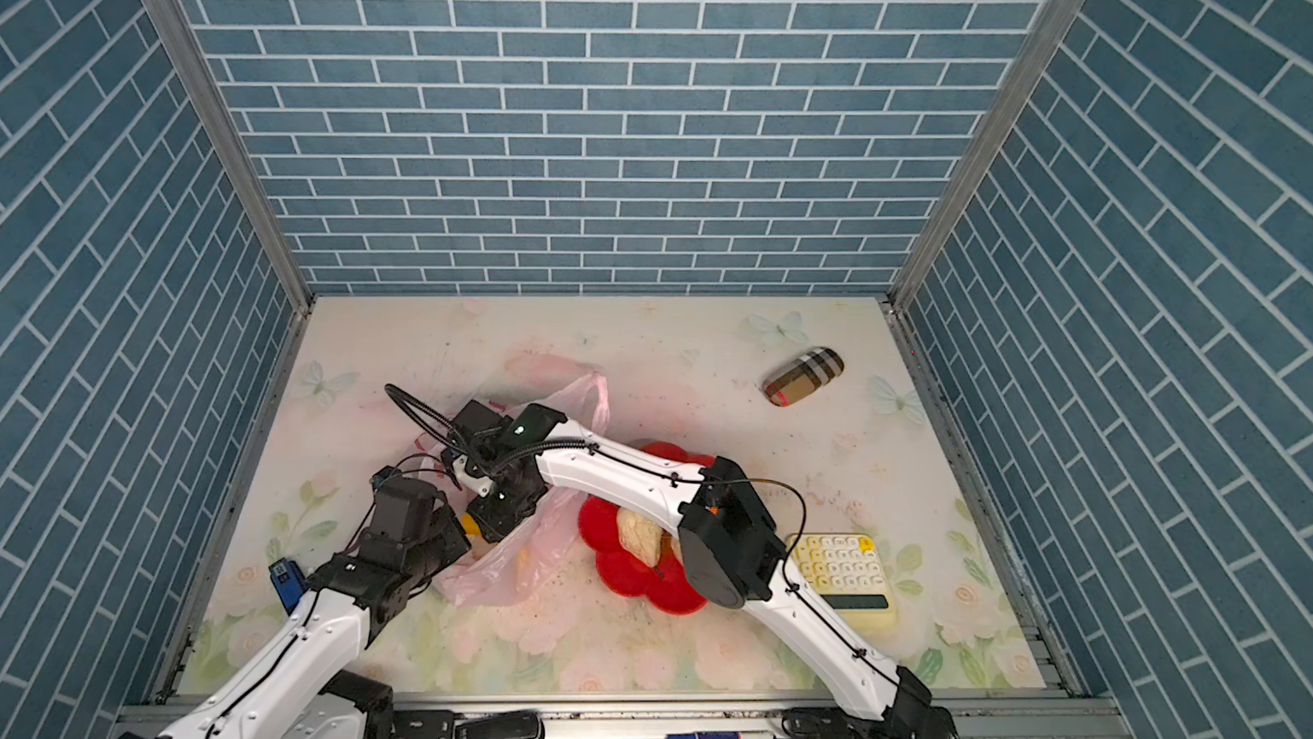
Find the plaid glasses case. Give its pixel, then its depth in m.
(818, 366), 1.092 m
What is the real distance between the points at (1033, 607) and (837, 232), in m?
0.665
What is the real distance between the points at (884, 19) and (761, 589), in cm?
78.0
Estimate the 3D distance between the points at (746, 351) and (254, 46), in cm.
92.3
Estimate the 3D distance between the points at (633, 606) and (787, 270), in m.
0.715
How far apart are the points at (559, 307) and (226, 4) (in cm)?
69.5
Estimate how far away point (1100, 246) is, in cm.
79.8
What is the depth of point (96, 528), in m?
0.732
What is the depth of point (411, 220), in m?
1.132
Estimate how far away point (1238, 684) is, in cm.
63.7
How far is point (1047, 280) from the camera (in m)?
0.887
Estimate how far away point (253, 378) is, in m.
1.108
